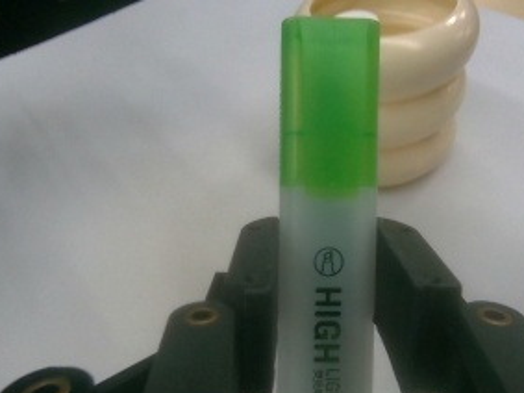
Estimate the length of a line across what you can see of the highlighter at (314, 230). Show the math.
Real size ~ 2.0 cm
Edge pixels: (281, 230), (375, 231)
Size in the image = sqrt((375 - 281)**2 + (231 - 230)**2) = 94 px
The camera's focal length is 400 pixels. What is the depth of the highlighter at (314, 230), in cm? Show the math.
Distance from the camera = focal length * real size / size in the image = 400 * 2.0 / 94 = 8.5 cm
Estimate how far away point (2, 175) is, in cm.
31.9
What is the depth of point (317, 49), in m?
0.08
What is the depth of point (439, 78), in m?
0.20
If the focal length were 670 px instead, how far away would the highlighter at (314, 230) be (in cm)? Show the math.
Distance from the camera = focal length * real size / size in the image = 670 * 2.0 / 94 = 14.3 cm
